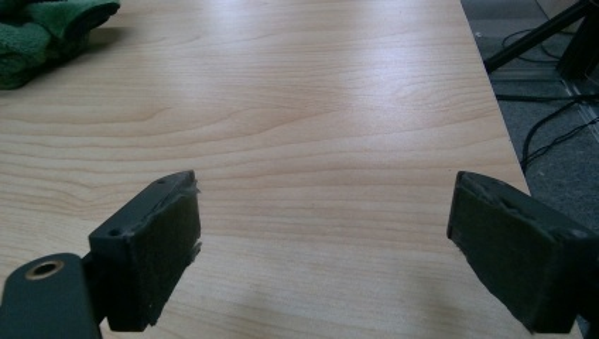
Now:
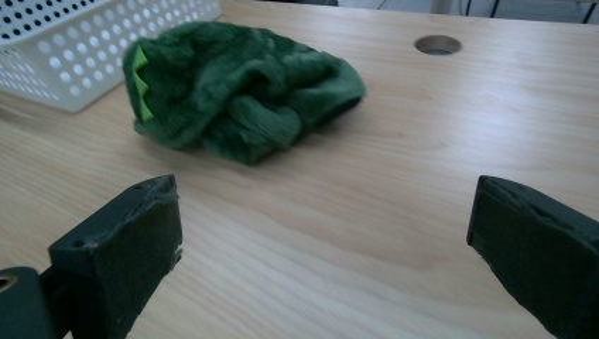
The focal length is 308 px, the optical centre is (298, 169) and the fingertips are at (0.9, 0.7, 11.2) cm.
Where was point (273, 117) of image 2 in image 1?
[9, 30]
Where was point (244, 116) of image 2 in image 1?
out of view
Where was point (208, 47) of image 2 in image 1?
out of view
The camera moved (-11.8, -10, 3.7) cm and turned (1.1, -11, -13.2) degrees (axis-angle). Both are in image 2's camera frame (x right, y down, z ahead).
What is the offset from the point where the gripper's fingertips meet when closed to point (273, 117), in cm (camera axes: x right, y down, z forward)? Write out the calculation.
In image 1: (9, 30)
Lens distortion: small
With the camera's turn undone = (9, 30) rotated by (-1.1, 11, 13.2) degrees = (137, 7)
Parallax in x = 137 − 273 = -136 px
Pixels from centre = 137 − 298 = -161 px
Depth = (focal length × move right − pixels from centre × move ahead) ÷ parallax = (308 × (-11.8) − (-161) × 3.7) ÷ (-136) = (-3634.4 − (-595.7)) ÷ (-136) = -3038.7 ÷ (-136) = 22.3 cm
Right of the camera = (x − centre x) × depth ÷ focal length = (273 − 298) × 22.3 ÷ 308 = -1.8 cm
Down from the camera = (y − centre y) × depth ÷ focal length = (117 − 169) × 22.3 ÷ 308 = -3.8 cm
From the fingertips = (right, down, depth) − fingertips = (-1.8, -3.8, 22.3) − (0.9, 0.7, 11.2) = (-2.7, -4.5, 11.1) cm
Would the fingertips close on that exact spot? no
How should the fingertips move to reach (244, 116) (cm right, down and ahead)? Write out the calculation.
In image 1: out of view, so can't triangulate
Estimated depth ≈ 22.4 cm
Right of the camera = (x − centre x) × depth ÷ focal length = (244 − 298) × 22.4 ÷ 308 = -3.9 cm
Down from the camera = (y − centre y) × depth ÷ focal length = (116 − 169) × 22.4 ÷ 308 = -3.9 cm
From the fingertips = (right, down, depth) − fingertips = (-3.9, -3.9, 22.4) − (0.9, 0.7, 11.2) = (-4.8, -4.6, 11.2) cm
Would the fingertips close on that exact spot? no
